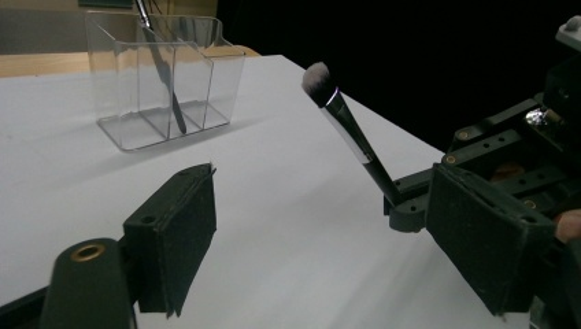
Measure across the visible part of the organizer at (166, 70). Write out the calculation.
Actual size ≈ 13.2 cm
Edge pixels: (92, 80), (239, 80)
Size in the image = 239 - 92 = 147 px
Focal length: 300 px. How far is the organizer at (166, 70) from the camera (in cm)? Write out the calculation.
Distance = focal length * actual size / size in the image = 300 * 13.2 / 147 = 26.9 cm
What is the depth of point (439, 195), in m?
0.091
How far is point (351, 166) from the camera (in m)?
0.359
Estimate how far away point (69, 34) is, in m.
1.724
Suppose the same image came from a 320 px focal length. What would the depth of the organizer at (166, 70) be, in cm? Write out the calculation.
Distance = focal length * actual size / size in the image = 320 * 13.2 / 147 = 28.7 cm
